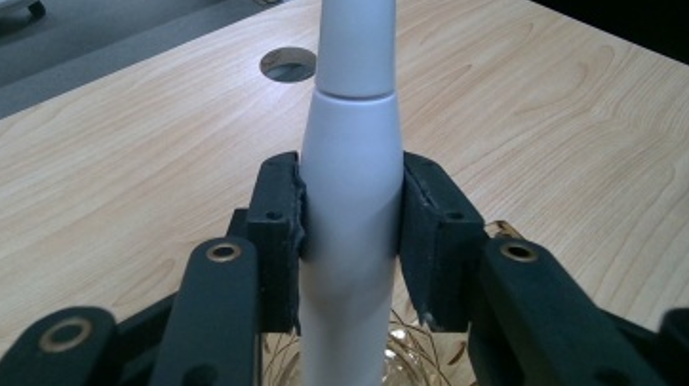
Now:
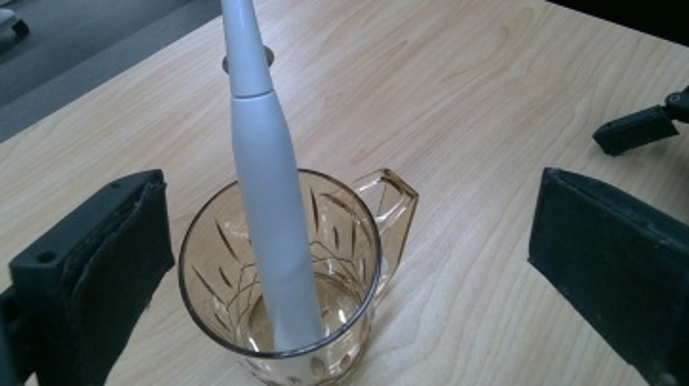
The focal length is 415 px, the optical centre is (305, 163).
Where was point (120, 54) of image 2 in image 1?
[135, 47]
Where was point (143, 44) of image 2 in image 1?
[160, 41]
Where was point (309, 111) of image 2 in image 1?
hidden
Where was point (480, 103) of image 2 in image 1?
[560, 146]
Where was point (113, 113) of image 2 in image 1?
[129, 103]
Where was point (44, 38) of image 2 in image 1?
[60, 22]
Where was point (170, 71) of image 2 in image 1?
[199, 65]
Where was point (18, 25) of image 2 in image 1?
[34, 5]
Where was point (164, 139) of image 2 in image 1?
[186, 142]
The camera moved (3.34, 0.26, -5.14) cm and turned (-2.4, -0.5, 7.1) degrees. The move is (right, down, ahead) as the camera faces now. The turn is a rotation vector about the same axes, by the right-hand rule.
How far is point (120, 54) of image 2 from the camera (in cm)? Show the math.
In image 1: (135, 47)
Lens distortion: small
Without the rotation = (135, 47) rotated by (2.4, 0.5, -7.1) degrees = (123, 51)
Parallax in x = 123 - 120 = 3 px, too small to triangulate
Estimated depth ~ 146.2 cm
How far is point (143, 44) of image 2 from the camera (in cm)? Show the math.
In image 1: (160, 41)
Lens distortion: small
Without the rotation = (160, 41) rotated by (2.4, 0.5, -7.1) degrees = (147, 41)
Parallax in x = 147 - 143 = 4 px, too small to triangulate
Estimated depth ~ 148.0 cm
